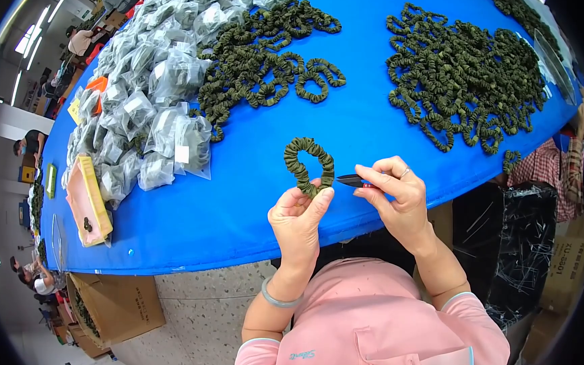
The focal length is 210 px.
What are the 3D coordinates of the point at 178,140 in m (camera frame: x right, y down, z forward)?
(-0.234, -0.086, 0.375)

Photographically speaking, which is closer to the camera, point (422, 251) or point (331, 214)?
point (422, 251)

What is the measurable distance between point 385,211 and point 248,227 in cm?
24.2

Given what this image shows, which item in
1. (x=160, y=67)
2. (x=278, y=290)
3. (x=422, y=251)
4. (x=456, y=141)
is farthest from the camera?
(x=160, y=67)

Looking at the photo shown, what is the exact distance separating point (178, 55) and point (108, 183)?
1.236 ft

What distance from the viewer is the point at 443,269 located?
0.799 feet

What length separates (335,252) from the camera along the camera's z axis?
1.653 feet

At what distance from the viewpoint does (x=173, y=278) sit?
1.256 m

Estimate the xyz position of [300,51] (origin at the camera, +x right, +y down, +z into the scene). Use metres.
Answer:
(0.022, -0.294, 0.397)

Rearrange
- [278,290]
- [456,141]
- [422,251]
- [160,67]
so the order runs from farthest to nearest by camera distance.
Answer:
[160,67]
[456,141]
[278,290]
[422,251]

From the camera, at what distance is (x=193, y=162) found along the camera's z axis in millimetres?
373

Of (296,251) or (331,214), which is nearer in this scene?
(296,251)

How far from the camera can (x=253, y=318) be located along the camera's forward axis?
30.6 centimetres

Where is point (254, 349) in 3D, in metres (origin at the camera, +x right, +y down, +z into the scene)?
(-0.053, 0.246, 0.227)

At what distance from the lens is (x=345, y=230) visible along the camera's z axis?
0.339 metres

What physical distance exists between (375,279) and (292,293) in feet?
0.563

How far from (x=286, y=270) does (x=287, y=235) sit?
0.050 meters

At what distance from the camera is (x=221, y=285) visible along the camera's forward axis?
1.162m

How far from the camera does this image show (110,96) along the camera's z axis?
14.63 inches

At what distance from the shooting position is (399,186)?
0.700ft

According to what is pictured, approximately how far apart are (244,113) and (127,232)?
48.5 centimetres

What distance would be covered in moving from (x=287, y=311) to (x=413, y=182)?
288 mm
